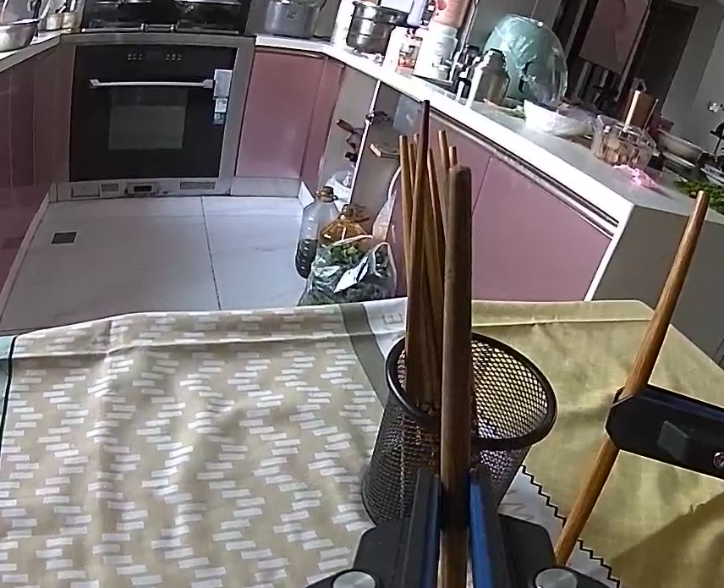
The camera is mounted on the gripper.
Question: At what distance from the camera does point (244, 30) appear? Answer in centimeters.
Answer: 225.7 cm.

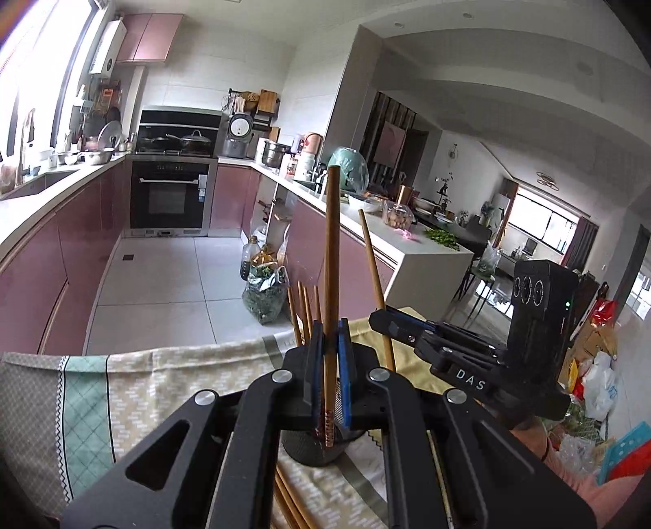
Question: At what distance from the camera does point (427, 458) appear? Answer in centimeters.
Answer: 4.4 cm.

